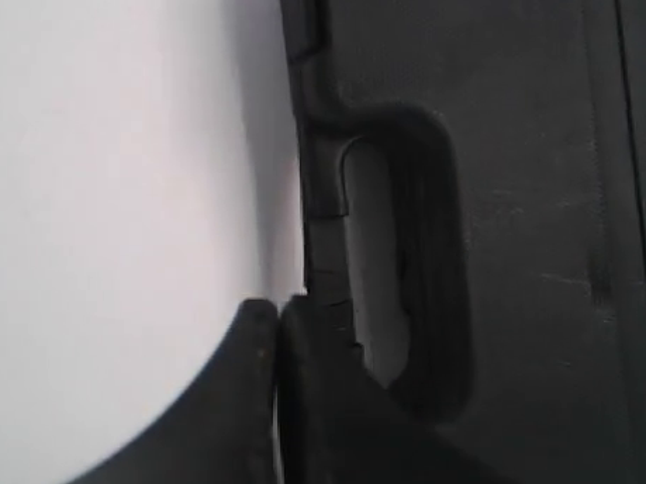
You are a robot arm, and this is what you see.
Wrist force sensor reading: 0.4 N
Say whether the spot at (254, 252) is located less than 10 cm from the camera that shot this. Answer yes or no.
No
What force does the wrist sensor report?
0.4 N
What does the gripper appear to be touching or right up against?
the edge of the black handle
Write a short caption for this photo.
Gripper at a black handle
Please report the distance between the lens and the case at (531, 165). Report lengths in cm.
25.6 cm
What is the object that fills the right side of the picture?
a black case with a handle
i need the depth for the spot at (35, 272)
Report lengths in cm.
27.8 cm
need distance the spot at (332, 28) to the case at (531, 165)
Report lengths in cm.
8.7 cm
